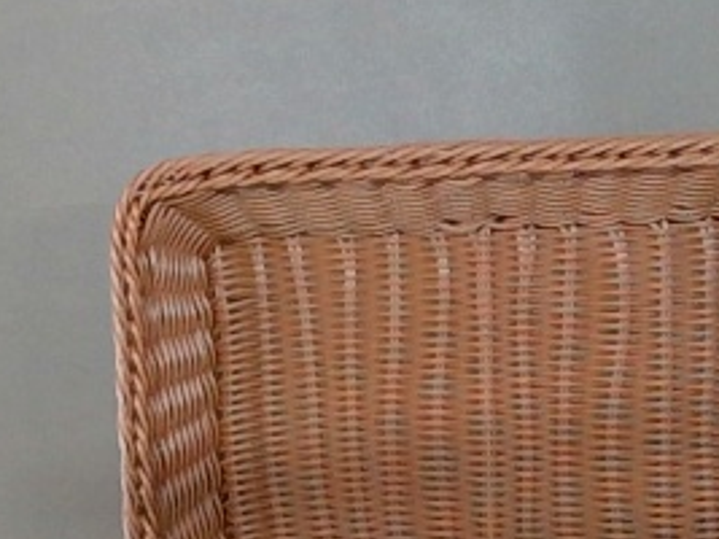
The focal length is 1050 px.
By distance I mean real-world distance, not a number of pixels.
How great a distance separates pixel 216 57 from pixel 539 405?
0.236 metres

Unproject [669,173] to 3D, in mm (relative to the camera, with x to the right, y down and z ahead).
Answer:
(136, -42, 471)

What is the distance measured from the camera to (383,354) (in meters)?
0.523

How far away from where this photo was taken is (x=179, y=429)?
50.3 cm

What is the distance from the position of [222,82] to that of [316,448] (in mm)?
191

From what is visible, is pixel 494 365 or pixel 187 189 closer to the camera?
pixel 187 189

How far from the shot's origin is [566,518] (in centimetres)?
52.2

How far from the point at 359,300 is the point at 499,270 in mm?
70

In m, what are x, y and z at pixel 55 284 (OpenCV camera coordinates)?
(-0.158, 0.008, 0.533)

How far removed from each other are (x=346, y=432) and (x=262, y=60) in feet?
0.627

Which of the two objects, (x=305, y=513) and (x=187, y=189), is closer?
(x=187, y=189)

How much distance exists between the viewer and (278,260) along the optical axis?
525 mm

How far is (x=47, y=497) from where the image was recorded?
53.7cm

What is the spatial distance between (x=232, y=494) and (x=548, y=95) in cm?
25.5

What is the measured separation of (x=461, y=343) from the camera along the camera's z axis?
1.706 feet

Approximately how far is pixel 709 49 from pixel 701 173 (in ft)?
0.257

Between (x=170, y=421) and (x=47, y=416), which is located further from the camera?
(x=47, y=416)

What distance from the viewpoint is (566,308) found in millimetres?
517

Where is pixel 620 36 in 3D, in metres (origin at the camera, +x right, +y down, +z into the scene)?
(0.126, -0.112, 0.516)

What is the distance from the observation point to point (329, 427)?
526 millimetres

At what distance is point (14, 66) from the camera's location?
53.0cm
